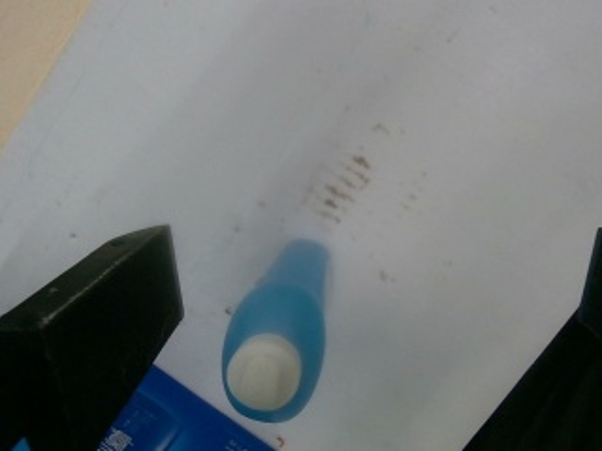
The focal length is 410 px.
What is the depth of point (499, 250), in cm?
36.4
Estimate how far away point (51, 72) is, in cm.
35.0
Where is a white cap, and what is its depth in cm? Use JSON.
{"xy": [264, 367], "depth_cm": 17.8}
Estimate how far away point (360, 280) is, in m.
0.368
